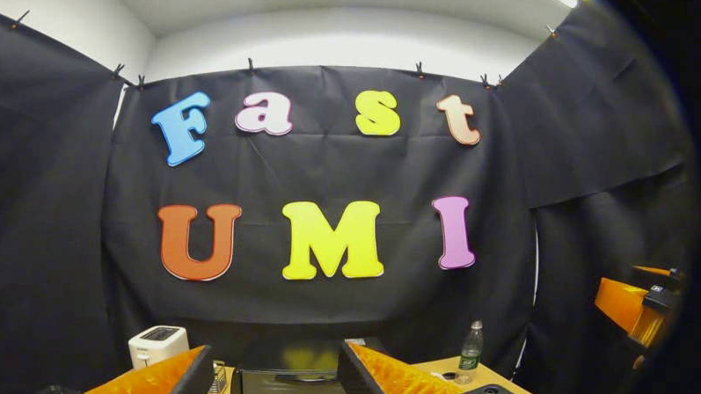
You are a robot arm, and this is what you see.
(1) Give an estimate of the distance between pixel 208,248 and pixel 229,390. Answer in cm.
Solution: ~51.8 cm
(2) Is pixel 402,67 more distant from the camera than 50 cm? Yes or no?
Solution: Yes
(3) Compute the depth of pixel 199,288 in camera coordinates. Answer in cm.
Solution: That's 74.8 cm.
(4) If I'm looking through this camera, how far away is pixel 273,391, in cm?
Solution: It's roughly 36.9 cm from the lens.
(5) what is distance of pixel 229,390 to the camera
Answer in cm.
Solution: I'd estimate 49.9 cm.
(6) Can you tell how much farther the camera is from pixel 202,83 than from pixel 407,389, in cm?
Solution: 90.7 cm more distance.
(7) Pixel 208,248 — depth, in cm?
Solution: About 81.3 cm.
